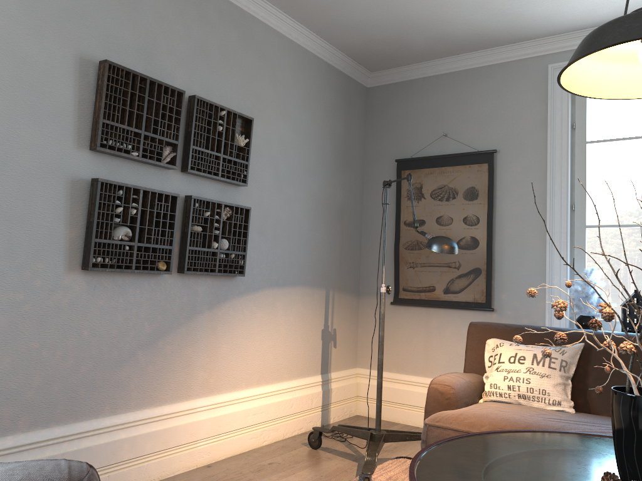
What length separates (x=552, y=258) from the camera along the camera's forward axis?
366cm

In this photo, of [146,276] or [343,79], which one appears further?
[343,79]

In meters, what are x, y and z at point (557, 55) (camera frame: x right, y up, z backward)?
(1.61, 1.24, -3.78)

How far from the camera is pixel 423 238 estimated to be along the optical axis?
4168 mm

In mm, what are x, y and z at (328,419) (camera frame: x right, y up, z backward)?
(52, -1324, -4017)

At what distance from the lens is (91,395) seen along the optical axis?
2516mm

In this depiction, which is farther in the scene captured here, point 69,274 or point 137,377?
point 137,377

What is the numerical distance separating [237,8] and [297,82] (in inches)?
26.4

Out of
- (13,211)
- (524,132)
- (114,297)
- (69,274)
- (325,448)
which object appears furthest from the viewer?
(524,132)

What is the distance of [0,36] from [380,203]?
2893 mm

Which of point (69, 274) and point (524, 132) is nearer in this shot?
point (69, 274)

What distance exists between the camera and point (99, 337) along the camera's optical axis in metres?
2.56

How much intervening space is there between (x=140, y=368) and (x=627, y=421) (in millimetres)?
2123

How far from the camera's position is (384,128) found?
4.50m

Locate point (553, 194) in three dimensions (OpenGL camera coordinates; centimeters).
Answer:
(154, 28, -369)

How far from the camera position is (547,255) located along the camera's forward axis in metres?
3.66

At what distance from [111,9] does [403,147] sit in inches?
95.6

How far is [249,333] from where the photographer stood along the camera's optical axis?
3.40 metres

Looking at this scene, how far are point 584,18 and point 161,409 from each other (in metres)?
3.39

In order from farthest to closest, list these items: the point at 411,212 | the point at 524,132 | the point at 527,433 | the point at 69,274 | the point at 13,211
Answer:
the point at 411,212, the point at 524,132, the point at 69,274, the point at 13,211, the point at 527,433

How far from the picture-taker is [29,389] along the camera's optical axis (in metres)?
2.29

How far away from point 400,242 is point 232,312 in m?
1.56

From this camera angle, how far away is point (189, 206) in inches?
115
